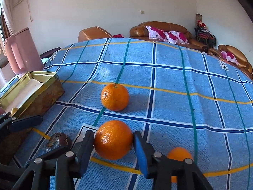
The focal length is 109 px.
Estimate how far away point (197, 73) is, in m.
0.198
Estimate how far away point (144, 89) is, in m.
0.209
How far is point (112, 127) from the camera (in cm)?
11.1
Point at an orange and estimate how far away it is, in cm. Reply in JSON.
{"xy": [113, 139], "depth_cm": 10.3}
